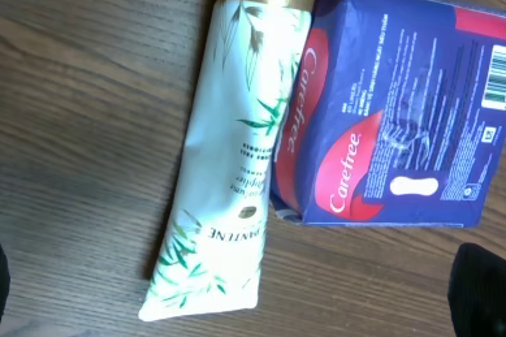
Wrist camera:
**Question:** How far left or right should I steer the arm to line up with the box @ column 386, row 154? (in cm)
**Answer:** About 8.2 cm to the right.

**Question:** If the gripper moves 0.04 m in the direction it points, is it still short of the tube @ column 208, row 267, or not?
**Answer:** Yep

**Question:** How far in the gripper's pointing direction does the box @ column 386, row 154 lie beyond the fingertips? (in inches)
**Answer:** About 4.3 in along the axis.

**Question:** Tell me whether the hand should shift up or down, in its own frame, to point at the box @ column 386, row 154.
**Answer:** Move down.

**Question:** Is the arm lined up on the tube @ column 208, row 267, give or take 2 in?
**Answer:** Nope

